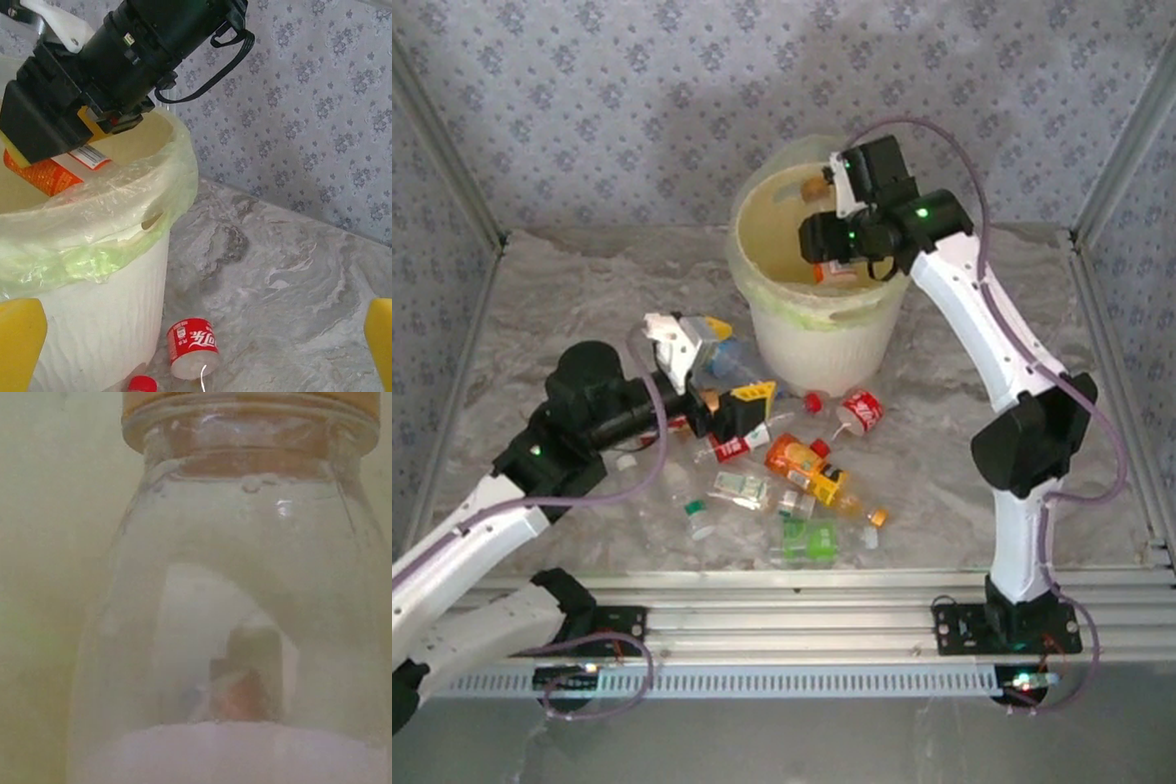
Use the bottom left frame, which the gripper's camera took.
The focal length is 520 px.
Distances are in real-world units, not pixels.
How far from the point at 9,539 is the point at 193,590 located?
0.125m

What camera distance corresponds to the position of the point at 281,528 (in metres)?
0.066

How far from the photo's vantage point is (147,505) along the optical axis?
7.5 centimetres

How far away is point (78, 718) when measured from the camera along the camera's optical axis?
0.240 feet

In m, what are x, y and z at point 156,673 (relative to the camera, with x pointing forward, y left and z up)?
(0.064, 0.005, -0.011)

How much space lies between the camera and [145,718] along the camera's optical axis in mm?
64

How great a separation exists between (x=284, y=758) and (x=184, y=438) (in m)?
0.044

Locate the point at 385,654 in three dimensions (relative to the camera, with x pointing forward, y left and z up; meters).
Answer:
(0.068, -0.026, -0.009)

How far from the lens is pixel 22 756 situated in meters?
0.211

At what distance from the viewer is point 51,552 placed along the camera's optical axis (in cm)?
19.0

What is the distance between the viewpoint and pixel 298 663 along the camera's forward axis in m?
0.062

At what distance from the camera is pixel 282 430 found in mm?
69

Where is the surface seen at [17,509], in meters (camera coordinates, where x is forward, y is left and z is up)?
(0.170, 0.056, 0.024)

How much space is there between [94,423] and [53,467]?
19 millimetres

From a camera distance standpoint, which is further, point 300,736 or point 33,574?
point 33,574

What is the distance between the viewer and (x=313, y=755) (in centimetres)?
5.9

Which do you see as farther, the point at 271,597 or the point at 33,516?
the point at 33,516

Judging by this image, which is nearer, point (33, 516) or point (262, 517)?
point (262, 517)

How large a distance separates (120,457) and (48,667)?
9.3 cm

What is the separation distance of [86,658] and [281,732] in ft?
0.099

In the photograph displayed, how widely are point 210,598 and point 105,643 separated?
0.66 inches
